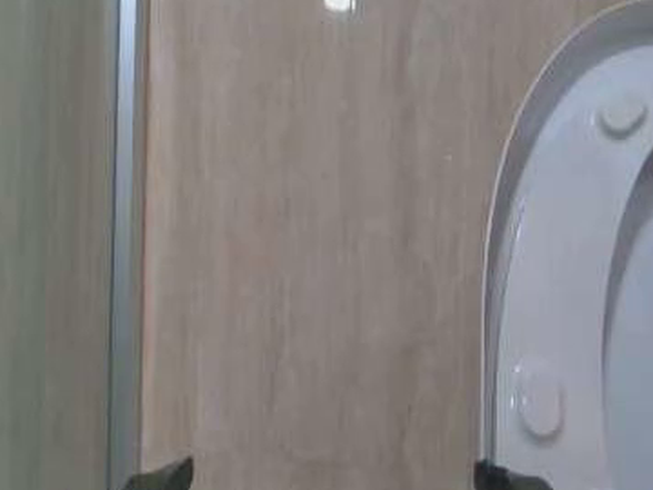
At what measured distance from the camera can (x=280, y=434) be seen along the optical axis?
0.725 metres

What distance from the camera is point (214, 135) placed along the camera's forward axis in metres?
0.781

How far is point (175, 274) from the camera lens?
757 mm

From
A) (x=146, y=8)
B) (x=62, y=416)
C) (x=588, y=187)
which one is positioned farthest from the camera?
(x=146, y=8)

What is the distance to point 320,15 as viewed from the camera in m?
0.799

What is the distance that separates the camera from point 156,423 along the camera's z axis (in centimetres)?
73.1

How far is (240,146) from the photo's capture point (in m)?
0.778

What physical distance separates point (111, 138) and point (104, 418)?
0.268 m

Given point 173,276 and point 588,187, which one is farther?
point 173,276

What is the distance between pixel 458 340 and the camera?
73.4cm

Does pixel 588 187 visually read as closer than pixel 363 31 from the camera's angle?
Yes

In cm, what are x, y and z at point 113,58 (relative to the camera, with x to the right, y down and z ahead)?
(-27.6, -17.9, 75.9)

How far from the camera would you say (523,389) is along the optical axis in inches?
17.55

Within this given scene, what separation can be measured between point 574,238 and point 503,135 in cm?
30.4

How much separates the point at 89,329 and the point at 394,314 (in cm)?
37.9

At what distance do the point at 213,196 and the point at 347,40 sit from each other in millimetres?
236

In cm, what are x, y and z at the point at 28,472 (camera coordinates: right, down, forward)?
(-32.9, 18.7, 62.4)

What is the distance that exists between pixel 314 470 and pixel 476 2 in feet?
1.644

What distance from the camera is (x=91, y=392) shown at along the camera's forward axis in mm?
715

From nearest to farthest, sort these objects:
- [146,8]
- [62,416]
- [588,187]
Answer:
1. [588,187]
2. [62,416]
3. [146,8]

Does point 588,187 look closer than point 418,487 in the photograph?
Yes

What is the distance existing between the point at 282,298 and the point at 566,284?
1.222 feet

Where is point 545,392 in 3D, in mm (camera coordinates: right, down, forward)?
(163, 84, 442)
